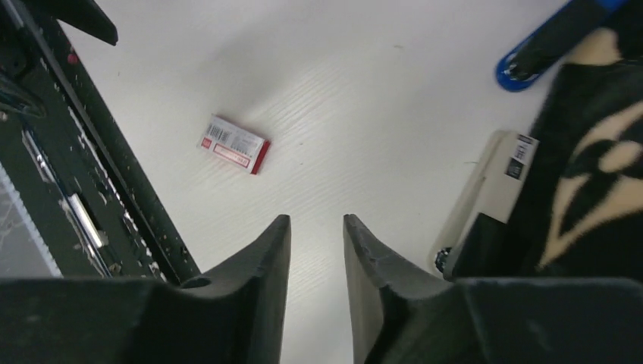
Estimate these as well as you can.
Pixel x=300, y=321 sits 0.348 metres from the camera.
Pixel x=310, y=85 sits 0.341 metres from the camera.
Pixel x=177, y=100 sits 0.365 metres from the camera.
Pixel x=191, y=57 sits 0.361 metres from the camera.
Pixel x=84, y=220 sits 0.384 metres from the camera.
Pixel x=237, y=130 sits 0.343 metres from the camera.
